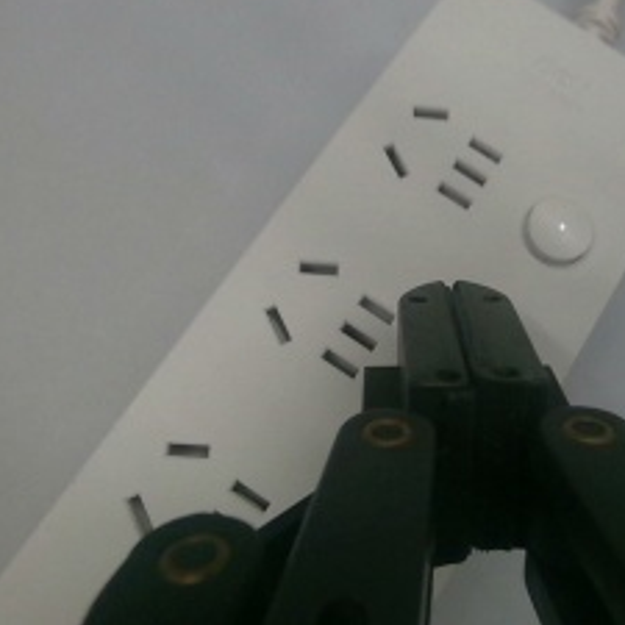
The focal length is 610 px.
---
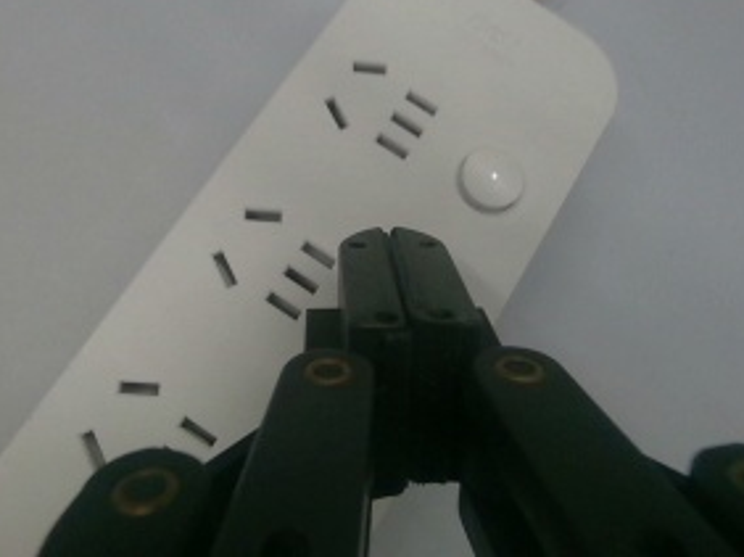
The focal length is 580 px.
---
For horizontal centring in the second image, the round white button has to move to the left.
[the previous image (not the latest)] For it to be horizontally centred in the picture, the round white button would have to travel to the left.
